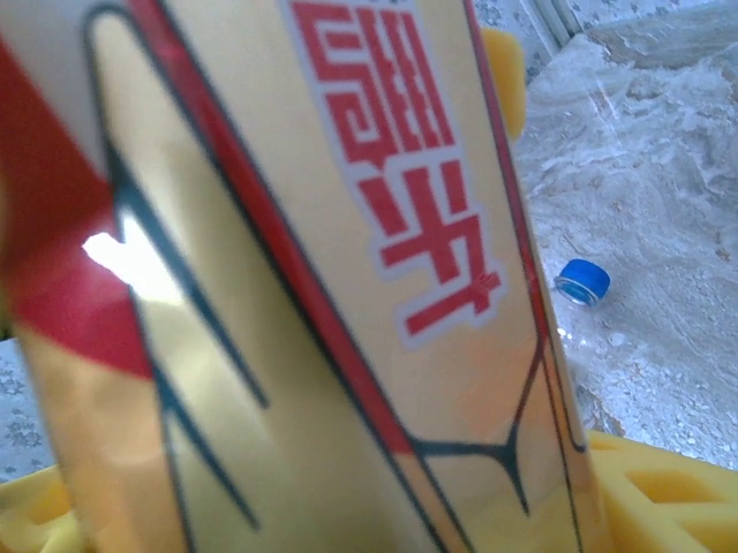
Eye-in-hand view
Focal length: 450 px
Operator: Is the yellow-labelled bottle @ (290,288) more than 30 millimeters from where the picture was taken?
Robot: Yes
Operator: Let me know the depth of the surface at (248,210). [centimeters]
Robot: About 4.6 centimeters
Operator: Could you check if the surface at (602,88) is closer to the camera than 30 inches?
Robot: Yes
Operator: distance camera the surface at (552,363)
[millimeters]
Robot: About 67 millimeters
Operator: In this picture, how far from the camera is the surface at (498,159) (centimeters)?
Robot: About 6.5 centimeters
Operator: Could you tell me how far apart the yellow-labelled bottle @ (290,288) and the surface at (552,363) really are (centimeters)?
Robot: About 4.2 centimeters
